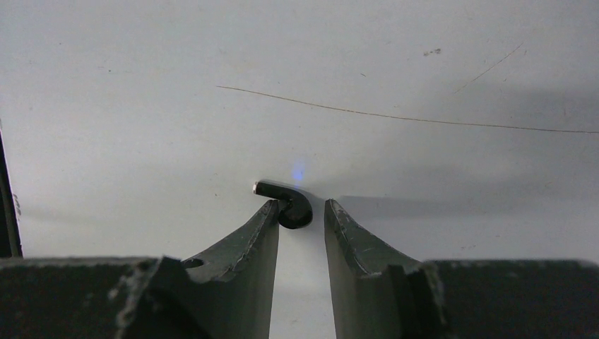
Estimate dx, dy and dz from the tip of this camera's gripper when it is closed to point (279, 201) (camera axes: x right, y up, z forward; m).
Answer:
(-0.011, 0.002, 0.000)

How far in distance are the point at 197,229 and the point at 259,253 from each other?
3.27 inches

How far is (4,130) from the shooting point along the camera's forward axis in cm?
13.3

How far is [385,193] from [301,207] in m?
0.04

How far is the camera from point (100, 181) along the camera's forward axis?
144mm

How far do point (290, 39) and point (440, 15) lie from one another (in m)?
0.06

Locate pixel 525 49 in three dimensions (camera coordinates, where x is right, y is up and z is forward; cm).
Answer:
(9.9, 5.4, 13.3)

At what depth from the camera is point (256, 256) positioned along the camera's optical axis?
0.266 ft

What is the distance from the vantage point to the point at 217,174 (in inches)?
5.72

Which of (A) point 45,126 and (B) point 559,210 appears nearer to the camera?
(A) point 45,126

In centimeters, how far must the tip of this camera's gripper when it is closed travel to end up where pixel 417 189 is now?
6.0

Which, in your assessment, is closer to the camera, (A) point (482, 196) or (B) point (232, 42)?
(B) point (232, 42)

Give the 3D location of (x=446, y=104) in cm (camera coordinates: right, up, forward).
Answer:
(6.7, 3.1, 14.0)

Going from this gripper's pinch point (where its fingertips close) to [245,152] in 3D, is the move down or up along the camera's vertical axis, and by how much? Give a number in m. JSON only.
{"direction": "up", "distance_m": 0.026}

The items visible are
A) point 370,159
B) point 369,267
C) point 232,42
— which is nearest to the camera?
point 369,267

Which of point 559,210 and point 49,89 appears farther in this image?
point 559,210

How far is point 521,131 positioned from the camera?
0.479 ft

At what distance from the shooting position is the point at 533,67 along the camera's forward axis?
0.14 metres

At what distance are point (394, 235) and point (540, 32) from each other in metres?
0.11

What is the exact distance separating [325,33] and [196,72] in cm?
5.7

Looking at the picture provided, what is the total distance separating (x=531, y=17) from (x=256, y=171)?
13.8 centimetres

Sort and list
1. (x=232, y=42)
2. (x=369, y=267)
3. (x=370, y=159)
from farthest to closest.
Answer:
1. (x=370, y=159)
2. (x=232, y=42)
3. (x=369, y=267)

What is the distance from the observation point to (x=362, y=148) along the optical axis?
0.475 feet

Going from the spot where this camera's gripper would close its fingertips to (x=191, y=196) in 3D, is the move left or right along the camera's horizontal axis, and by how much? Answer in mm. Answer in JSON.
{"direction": "left", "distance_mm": 54}

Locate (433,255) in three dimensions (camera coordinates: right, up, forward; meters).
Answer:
(0.073, -0.047, 0.168)

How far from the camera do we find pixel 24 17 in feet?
0.39

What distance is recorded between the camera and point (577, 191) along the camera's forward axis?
0.521ft
